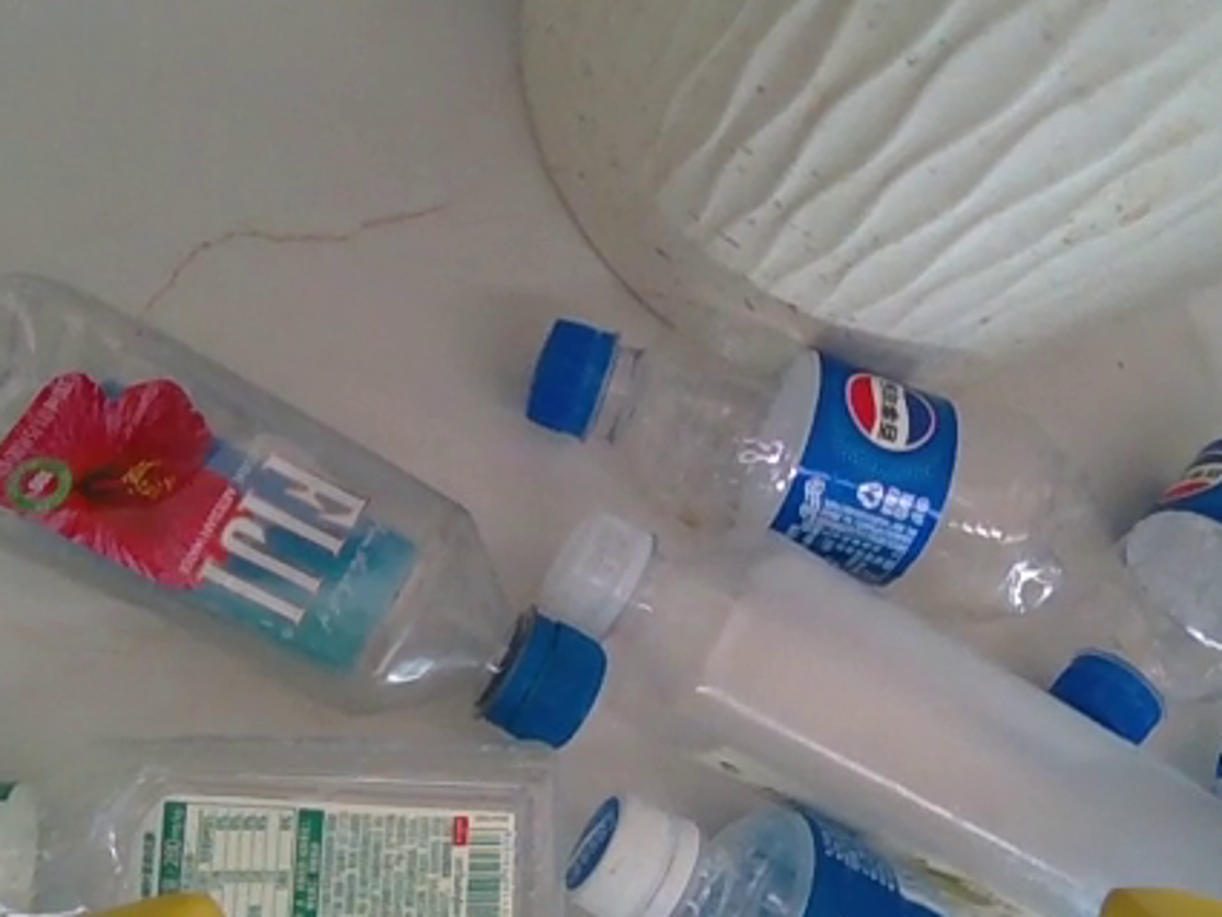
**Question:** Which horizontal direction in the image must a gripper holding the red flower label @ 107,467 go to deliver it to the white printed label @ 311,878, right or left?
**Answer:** right

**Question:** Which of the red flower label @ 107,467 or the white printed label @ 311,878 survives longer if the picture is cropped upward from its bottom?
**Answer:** the red flower label

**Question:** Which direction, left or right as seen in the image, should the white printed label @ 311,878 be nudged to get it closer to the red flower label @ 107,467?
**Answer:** left

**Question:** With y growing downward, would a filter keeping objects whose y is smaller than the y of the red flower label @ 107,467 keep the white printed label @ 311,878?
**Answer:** no

